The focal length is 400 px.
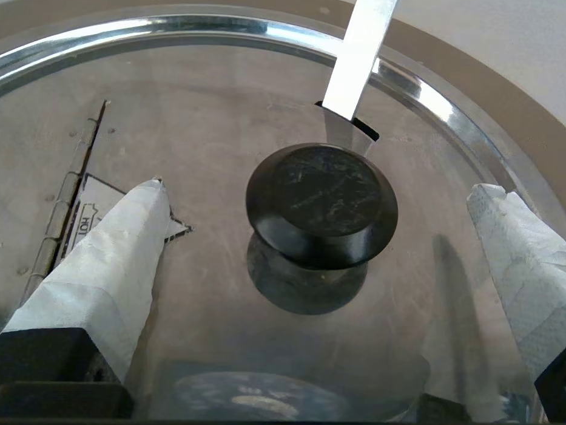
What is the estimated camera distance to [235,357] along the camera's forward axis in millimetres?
118

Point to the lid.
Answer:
[213, 130]

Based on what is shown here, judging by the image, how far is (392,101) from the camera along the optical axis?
18.3cm

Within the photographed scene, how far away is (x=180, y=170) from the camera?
155mm

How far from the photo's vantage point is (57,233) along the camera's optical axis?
0.436 feet

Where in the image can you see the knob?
(323, 198)

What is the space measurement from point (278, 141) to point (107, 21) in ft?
0.329

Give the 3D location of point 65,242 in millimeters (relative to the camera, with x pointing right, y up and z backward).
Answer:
(-73, -10, -131)

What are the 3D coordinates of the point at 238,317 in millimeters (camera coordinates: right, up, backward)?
(-14, -33, -122)

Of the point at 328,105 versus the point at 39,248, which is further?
the point at 328,105

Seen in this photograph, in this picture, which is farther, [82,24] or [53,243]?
[82,24]

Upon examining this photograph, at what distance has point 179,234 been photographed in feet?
0.458

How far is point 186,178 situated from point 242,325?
0.205ft

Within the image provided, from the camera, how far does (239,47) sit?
19.4 centimetres

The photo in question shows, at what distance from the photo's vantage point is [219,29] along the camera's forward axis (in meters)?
0.195

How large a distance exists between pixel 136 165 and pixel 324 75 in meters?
0.098

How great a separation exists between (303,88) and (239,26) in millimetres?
47

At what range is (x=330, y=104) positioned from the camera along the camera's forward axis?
0.177 meters
